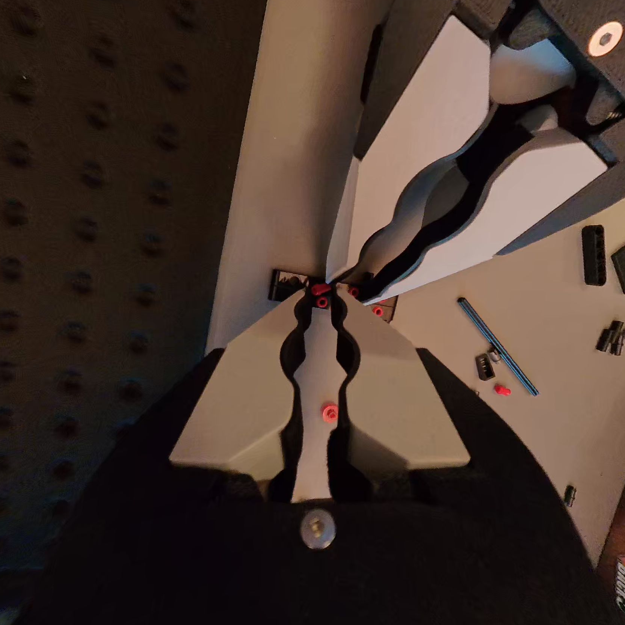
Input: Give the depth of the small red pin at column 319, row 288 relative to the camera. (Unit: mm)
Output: 157 millimetres
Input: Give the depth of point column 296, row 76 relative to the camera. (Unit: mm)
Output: 146 millimetres
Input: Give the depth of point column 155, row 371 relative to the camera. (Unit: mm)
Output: 143 millimetres
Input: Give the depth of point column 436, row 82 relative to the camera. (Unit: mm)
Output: 85 millimetres
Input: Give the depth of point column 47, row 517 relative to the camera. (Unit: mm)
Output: 146 millimetres
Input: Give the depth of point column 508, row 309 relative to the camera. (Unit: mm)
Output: 192 millimetres
